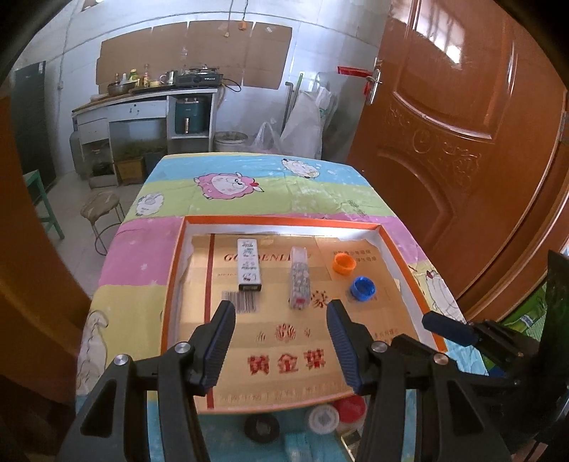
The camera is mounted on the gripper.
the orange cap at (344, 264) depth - 28.6cm.
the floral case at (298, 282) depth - 23.3cm.
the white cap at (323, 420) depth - 14.5cm.
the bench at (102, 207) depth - 82.5cm.
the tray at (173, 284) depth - 20.6cm.
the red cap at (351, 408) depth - 15.4cm.
